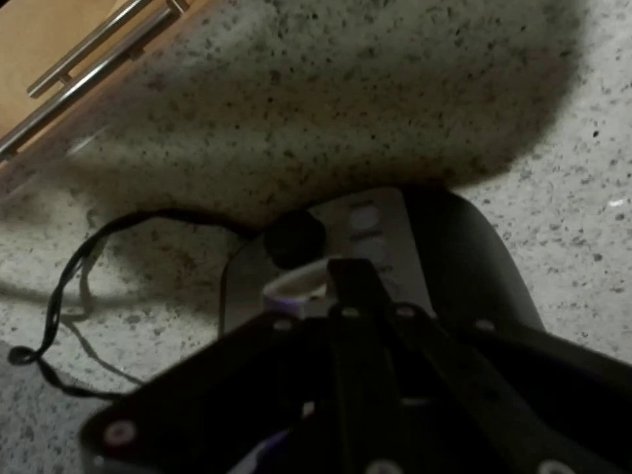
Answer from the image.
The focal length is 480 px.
Tell me the width of the black knob in the real world. Answer: 2.9 centimeters.
